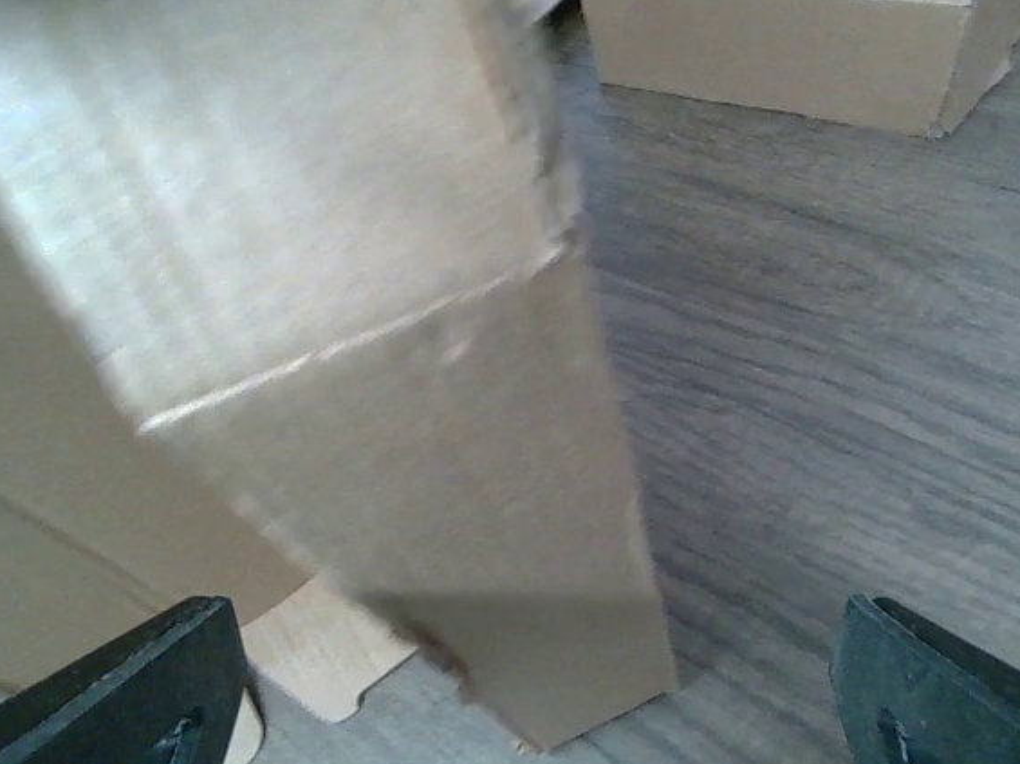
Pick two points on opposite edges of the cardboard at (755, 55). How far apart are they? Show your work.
Actual span ≈ 19.5 cm
Edge pixels: (598, 64), (1013, 42)
Span in pixels = √((1013 − 598)² + (64 − 42)²) = 416 px
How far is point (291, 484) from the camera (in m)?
0.084
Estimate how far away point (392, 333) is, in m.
0.074
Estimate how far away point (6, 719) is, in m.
0.060
